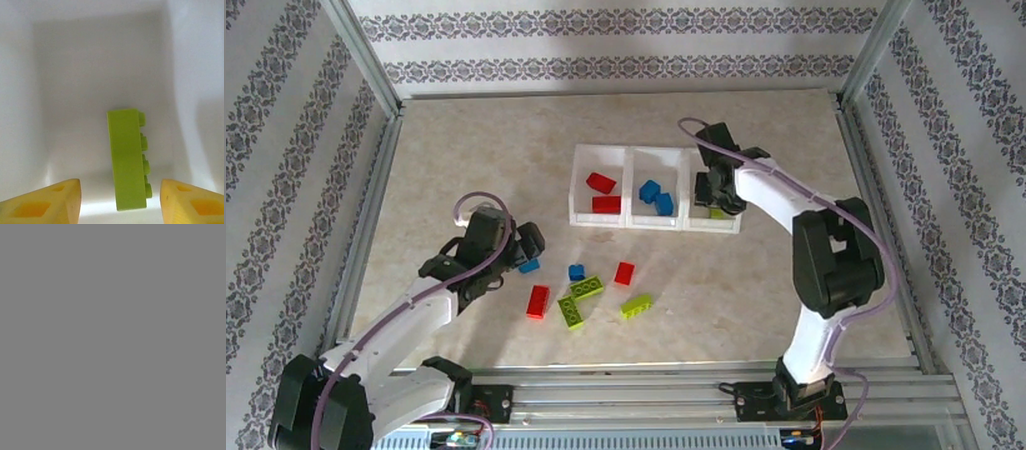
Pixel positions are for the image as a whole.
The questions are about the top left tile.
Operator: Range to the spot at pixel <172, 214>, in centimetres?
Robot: The camera is 7.4 centimetres from the spot at pixel <172, 214>.
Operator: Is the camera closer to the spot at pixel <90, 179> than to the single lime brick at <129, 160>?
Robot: no
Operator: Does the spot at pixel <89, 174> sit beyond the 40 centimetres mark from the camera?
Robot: no
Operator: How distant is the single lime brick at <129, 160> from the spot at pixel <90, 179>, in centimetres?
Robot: About 4.9 centimetres.
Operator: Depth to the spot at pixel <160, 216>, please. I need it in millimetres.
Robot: 154 millimetres or so.
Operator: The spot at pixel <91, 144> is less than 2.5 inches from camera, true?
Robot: no
